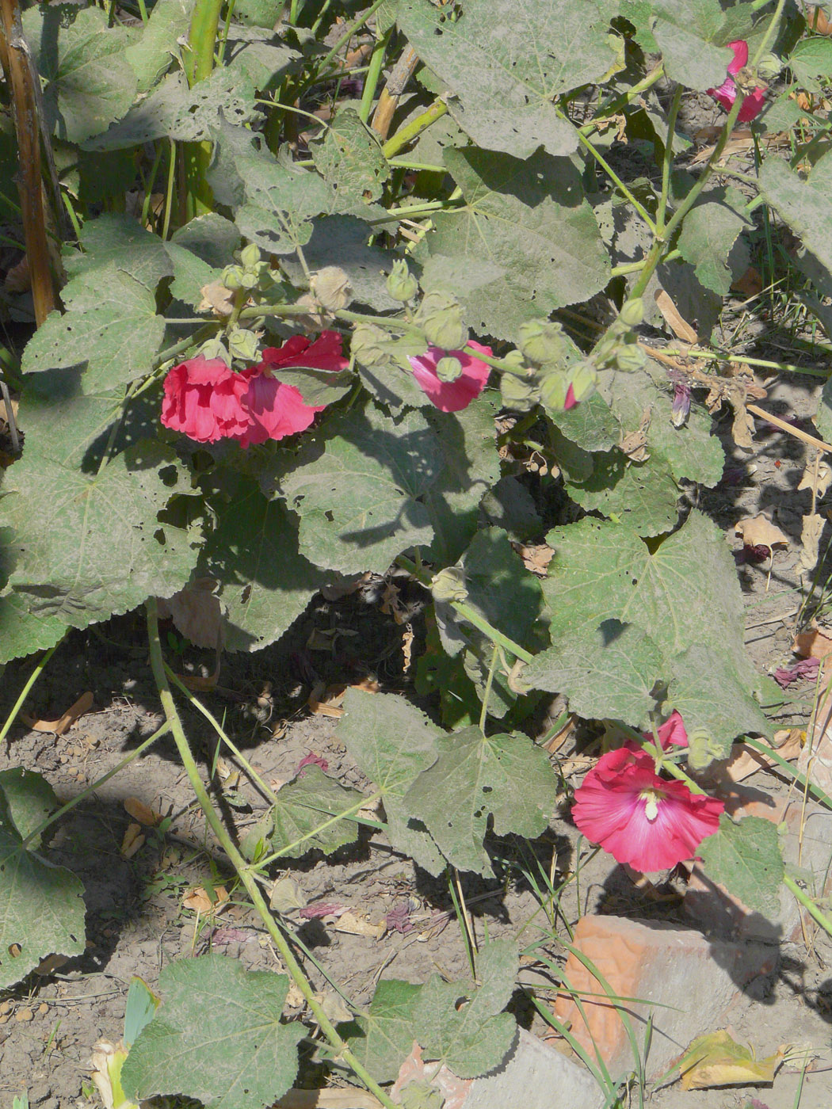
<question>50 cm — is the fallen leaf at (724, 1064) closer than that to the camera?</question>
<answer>Nope</answer>
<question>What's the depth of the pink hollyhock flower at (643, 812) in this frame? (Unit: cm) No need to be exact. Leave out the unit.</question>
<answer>96</answer>
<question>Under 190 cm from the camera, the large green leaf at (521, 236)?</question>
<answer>Yep</answer>
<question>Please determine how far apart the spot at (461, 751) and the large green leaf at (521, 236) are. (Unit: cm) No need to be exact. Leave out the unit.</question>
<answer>37</answer>
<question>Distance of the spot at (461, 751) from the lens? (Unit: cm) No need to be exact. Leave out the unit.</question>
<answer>103</answer>
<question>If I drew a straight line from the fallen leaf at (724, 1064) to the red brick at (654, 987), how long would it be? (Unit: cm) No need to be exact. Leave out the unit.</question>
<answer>7</answer>
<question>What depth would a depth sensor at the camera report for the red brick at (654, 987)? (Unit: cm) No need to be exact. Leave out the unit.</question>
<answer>104</answer>
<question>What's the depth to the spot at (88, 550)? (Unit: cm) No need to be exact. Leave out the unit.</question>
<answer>98</answer>
